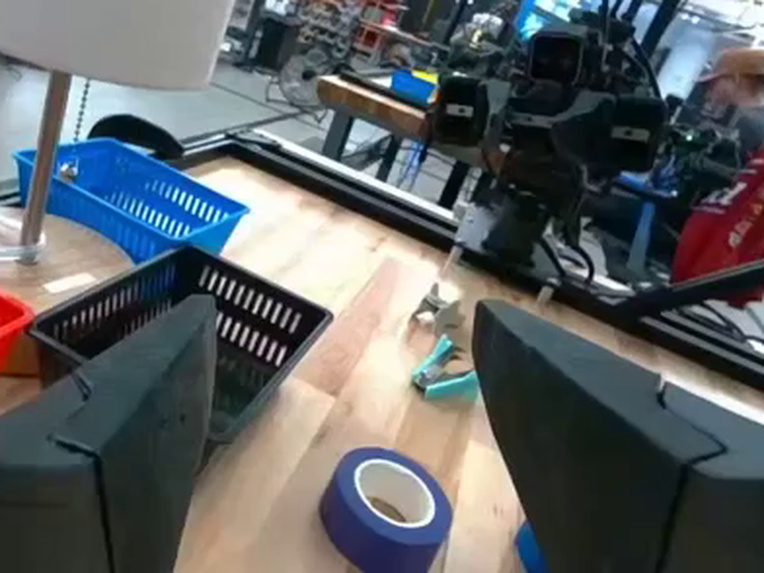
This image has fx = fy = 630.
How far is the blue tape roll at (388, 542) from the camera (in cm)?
29.8
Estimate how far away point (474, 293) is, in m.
0.687
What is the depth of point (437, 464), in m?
0.402
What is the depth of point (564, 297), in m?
0.759
